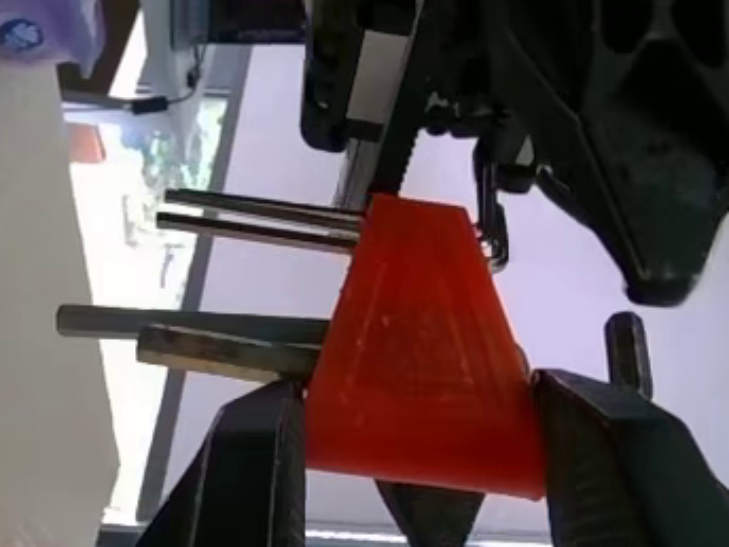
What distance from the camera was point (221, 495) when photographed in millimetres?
70

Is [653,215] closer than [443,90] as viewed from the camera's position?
Yes

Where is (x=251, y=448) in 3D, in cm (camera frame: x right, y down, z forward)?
(-1.1, 1.7, 7.9)

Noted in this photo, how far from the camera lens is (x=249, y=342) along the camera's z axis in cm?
11.8

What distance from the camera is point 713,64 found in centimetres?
8.5

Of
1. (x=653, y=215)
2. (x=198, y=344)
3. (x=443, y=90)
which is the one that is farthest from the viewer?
(x=443, y=90)

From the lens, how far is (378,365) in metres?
0.11

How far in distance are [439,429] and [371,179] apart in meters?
0.07

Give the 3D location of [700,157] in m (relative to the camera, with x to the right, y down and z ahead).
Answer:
(0.032, -0.011, 0.084)

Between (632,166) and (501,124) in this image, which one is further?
(501,124)

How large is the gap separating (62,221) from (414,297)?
56.8 centimetres

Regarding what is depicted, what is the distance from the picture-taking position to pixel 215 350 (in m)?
0.12

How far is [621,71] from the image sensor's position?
0.09m

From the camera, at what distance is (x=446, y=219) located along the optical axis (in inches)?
6.04

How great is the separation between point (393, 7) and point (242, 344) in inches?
2.55

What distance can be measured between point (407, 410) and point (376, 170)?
70mm

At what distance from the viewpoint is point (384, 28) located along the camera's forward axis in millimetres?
146

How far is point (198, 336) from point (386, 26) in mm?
64

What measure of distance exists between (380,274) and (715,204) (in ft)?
0.18

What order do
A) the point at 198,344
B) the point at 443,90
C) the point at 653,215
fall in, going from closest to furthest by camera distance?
the point at 653,215
the point at 198,344
the point at 443,90

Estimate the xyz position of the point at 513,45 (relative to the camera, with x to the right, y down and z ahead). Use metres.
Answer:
(0.015, -0.024, 0.092)

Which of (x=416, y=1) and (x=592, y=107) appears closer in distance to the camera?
(x=592, y=107)

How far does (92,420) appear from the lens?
0.73 m
